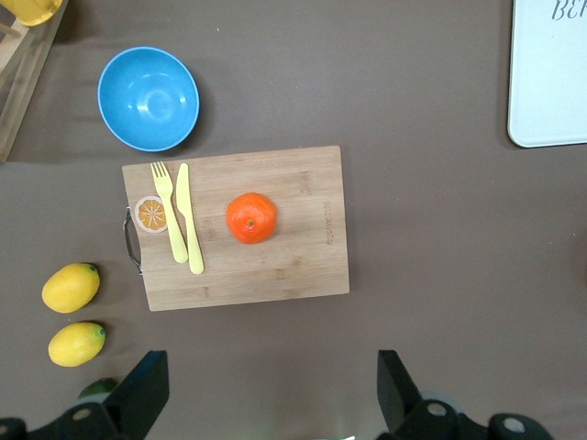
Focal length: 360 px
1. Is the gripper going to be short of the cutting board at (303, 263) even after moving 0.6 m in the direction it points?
nope
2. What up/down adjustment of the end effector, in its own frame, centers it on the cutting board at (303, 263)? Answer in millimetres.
36 mm down
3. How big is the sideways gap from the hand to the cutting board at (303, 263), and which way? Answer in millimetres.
20 mm to the right
